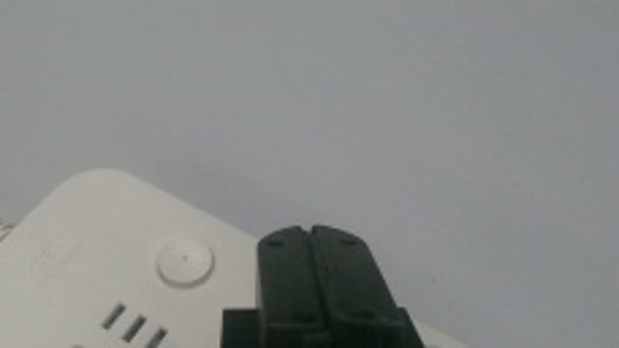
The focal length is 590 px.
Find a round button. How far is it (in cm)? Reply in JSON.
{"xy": [185, 265], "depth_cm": 15.4}
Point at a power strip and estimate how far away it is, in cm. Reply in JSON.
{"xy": [77, 322], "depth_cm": 14.5}
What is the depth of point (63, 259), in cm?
15.5
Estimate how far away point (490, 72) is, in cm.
24.4
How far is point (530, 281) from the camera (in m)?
0.192
